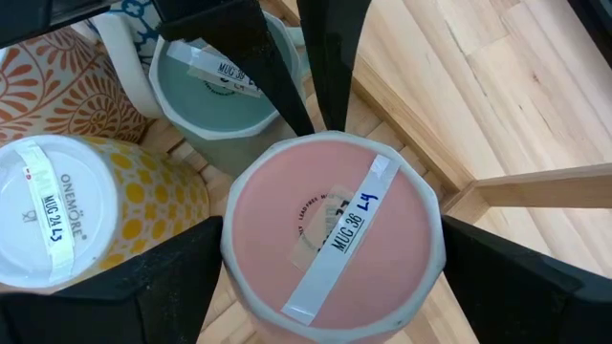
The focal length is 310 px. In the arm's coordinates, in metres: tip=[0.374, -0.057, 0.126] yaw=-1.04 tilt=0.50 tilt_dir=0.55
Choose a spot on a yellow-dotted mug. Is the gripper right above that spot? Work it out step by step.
Yellow-dotted mug: pixel (86, 215)
Going straight down, the gripper lands at: (334, 227)
Error right in the picture: about -0.103 m
Error up in the picture: about 0.004 m
Picture right, in the arm's axes = (cos(yaw), sin(yaw)) = (cos(-1.04), sin(-1.04)) = (0.506, -0.862)
Picture up, in the arm's axes = (-sin(yaw), cos(yaw)) = (0.862, 0.506)
Move = error right * picture right + error up * picture up = -0.103 * (0.506, -0.862) + 0.004 * (0.862, 0.506) = (-0.049, 0.091) m
New position = tip + move = (0.374, -0.057) + (-0.049, 0.091) = (0.325, 0.034) m
Length of the move = sqrt((-0.049)^2 + 0.091^2) = 0.103 m
Lined up (within 0.02 m)? 0.103 >= 0.02, so no
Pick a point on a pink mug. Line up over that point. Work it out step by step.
Pink mug: pixel (333, 234)
Going straight down, the gripper lands at: (334, 227)
Error right in the picture: about -0.001 m
Error up in the picture: about -0.002 m
Picture right, in the arm's axes = (cos(yaw), sin(yaw)) = (cos(-1.04), sin(-1.04)) = (0.506, -0.862)
Picture up, in the arm's axes = (-sin(yaw), cos(yaw)) = (0.862, 0.506)
Move = error right * picture right + error up * picture up = -0.001 * (0.506, -0.862) + (-0.002) * (0.862, 0.506) = (-0.002, 0.000) m
New position = tip + move = (0.374, -0.057) + (-0.002, 0.000) = (0.372, -0.057) m
Length of the move = sqrt((-0.002)^2 + 0.000^2) = 0.002 m
Lined up already (within 0.02 m)? 0.002 < 0.02, so yes
